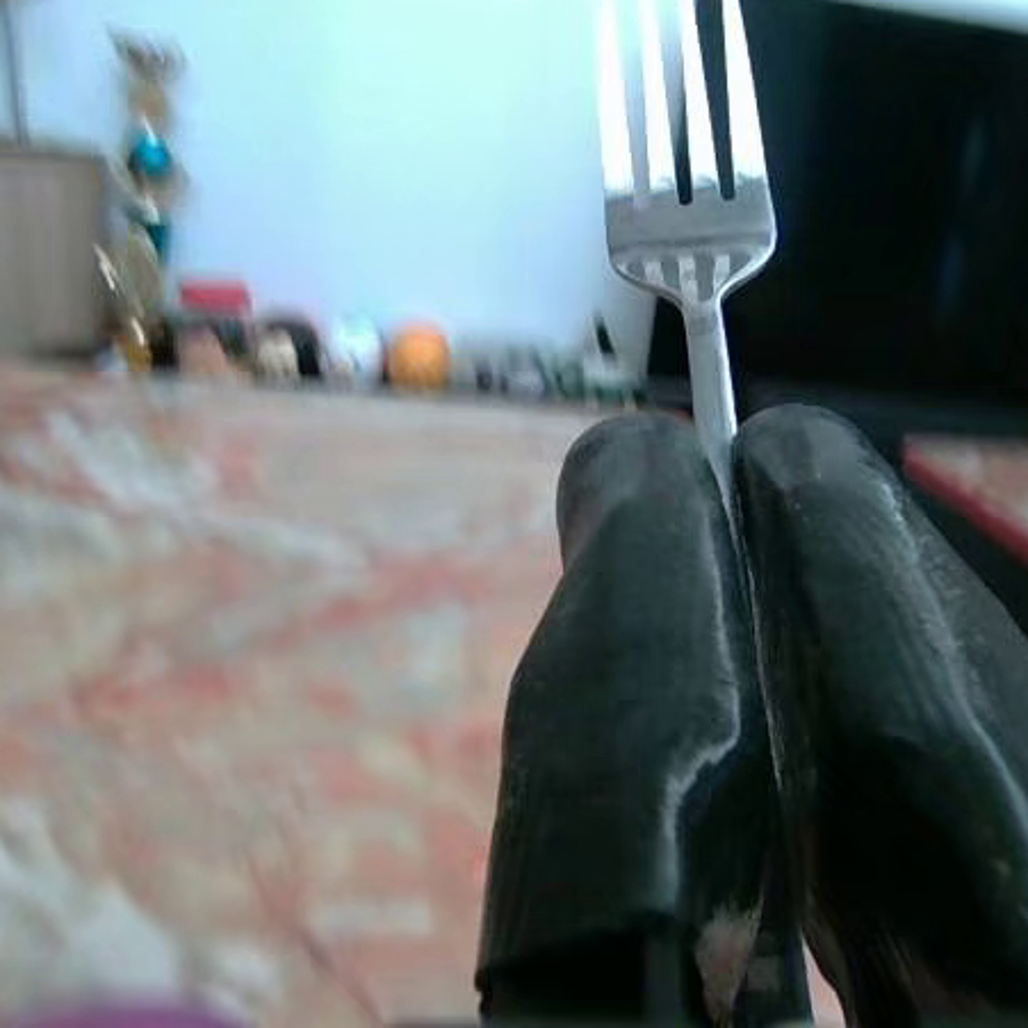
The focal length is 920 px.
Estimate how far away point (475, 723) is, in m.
0.35
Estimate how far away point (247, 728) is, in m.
0.33
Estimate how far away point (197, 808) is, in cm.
28.8
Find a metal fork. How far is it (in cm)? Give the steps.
Location: (689, 254)
Endpoints: (609, 254), (775, 228)
Apparent span = √((775 - 609)² + (254 - 228)²) = 168 px
Actual span ≈ 2.2 cm
Depth = focal length × actual span / apparent span = 920 × 2.2 / 168 = 12.0 cm
